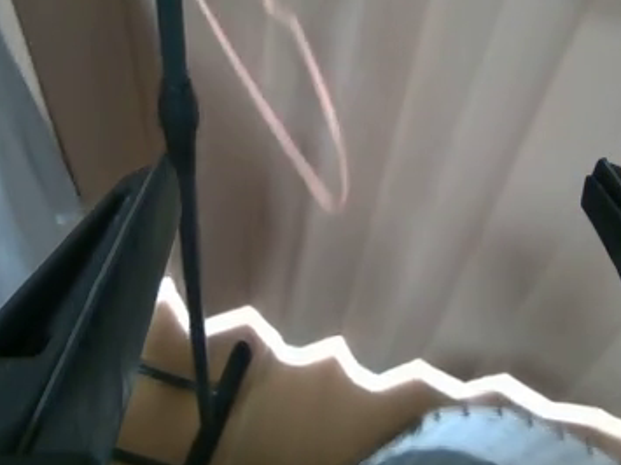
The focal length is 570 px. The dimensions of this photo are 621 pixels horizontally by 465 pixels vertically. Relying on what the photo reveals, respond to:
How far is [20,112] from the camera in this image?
0.422 metres

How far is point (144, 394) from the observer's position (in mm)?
1090

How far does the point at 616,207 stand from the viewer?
11.7 centimetres

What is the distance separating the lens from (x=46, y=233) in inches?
18.59

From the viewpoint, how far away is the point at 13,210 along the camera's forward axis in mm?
432

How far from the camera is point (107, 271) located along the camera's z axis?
0.095 meters

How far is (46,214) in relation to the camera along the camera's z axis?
465 mm
